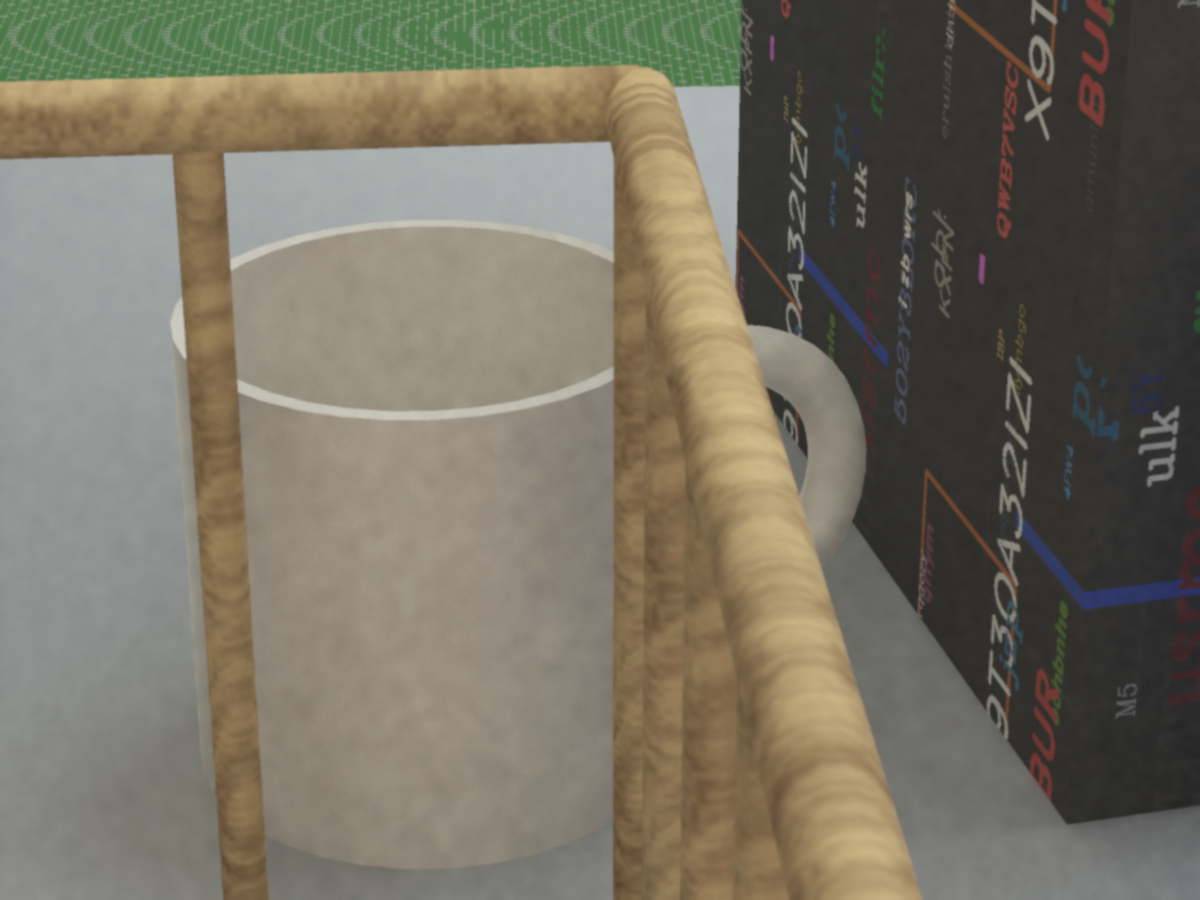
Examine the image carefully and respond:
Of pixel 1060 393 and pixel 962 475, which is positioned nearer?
pixel 1060 393

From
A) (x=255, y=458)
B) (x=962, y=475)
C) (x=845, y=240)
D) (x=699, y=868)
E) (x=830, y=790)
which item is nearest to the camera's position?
(x=830, y=790)

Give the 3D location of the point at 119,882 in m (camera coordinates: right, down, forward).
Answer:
(-0.077, 0.069, 0.476)

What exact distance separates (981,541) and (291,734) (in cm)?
12.5

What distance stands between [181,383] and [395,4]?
2.587m

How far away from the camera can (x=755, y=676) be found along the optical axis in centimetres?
25.3

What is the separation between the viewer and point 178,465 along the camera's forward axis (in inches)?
24.02

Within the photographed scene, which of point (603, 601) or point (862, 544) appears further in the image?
point (862, 544)

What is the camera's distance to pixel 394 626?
0.460 metres

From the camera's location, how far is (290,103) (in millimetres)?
383

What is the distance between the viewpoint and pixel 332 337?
20.38 inches

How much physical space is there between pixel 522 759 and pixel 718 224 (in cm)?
27.8

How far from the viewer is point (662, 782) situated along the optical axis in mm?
381

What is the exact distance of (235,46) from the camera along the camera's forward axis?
2896 mm

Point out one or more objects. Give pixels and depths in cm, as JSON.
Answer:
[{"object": "mug", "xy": [444, 532], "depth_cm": 45.3}]

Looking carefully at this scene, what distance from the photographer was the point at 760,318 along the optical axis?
2.077 ft

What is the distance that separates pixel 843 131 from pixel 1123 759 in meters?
0.141

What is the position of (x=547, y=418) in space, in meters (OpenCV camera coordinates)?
(-0.008, -0.005, 0.451)
